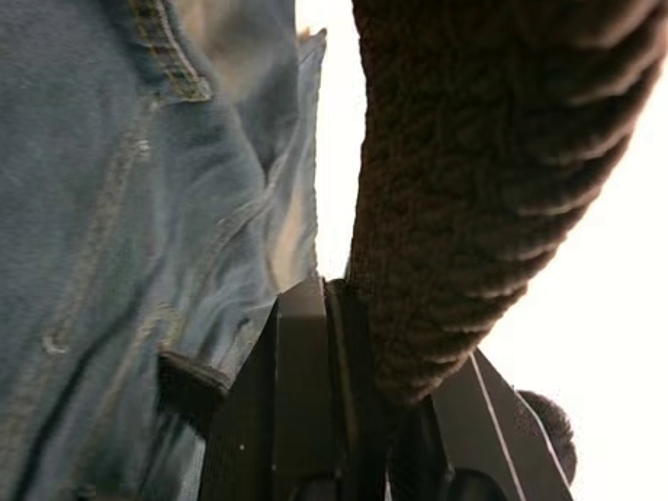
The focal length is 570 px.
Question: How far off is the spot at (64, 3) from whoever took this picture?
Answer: ~14 cm

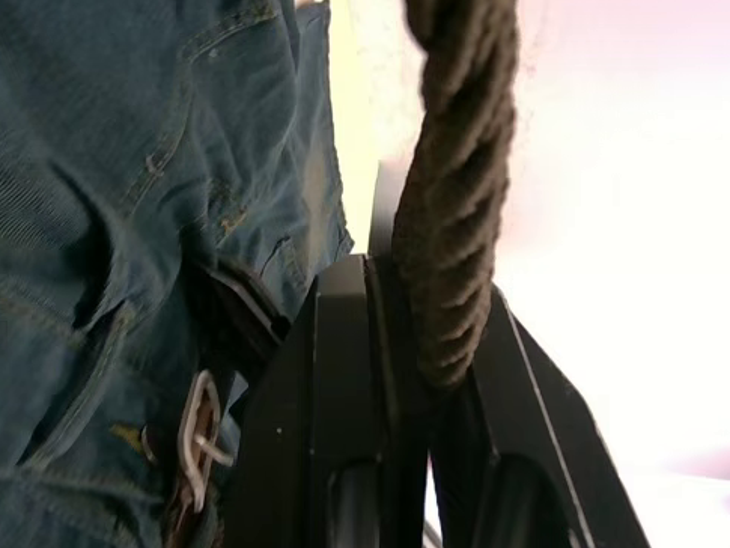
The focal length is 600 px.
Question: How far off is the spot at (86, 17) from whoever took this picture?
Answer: ~16 cm

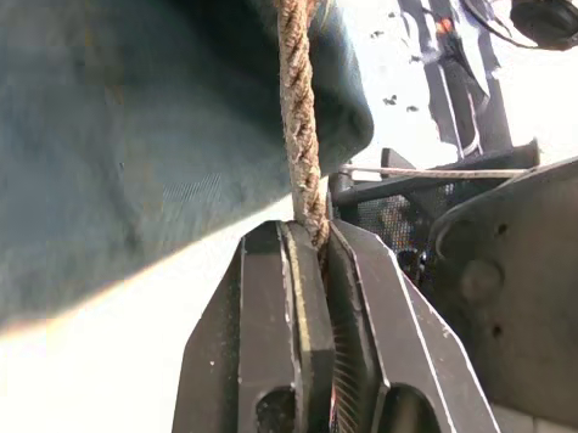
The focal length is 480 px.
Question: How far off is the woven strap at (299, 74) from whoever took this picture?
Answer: ~9 cm

